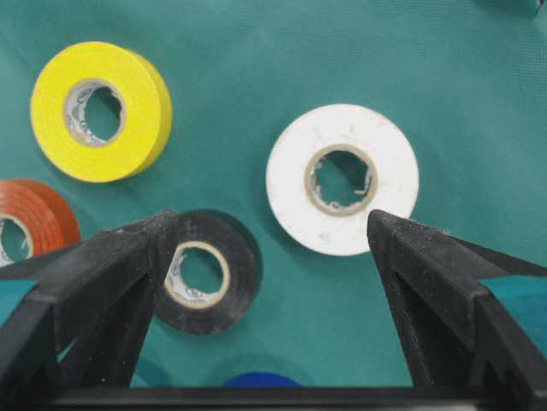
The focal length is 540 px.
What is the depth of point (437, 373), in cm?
12.1
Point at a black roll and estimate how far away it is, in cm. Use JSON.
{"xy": [215, 229], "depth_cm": 28.7}
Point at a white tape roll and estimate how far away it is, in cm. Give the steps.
Pixel: (331, 229)
Edge pixels: (283, 227), (397, 128)
Span in pixels = √((397 − 283)² + (227 − 128)²) = 151 px
Actual span ≈ 7.4 cm
Depth = focal length × actual span ÷ span in pixels = 540 × 7.4 ÷ 151 = 26.5 cm
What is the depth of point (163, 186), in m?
0.309
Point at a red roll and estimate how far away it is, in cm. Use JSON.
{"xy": [46, 218], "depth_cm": 30.4}
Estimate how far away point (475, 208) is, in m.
0.278
